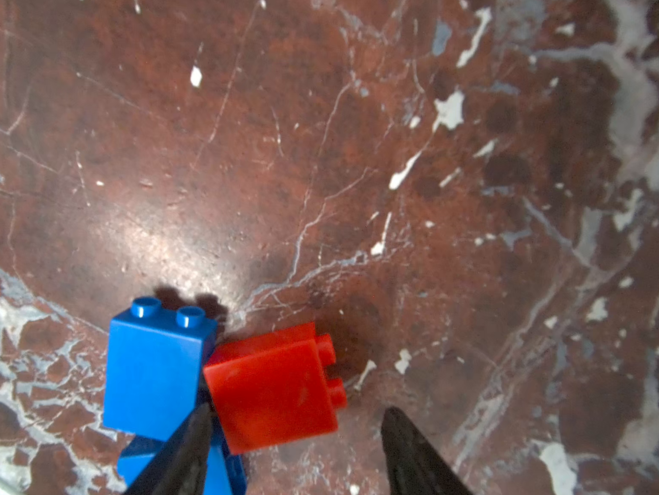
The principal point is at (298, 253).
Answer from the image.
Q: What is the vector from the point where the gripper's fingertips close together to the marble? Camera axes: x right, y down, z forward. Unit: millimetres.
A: (44, -75, 0)
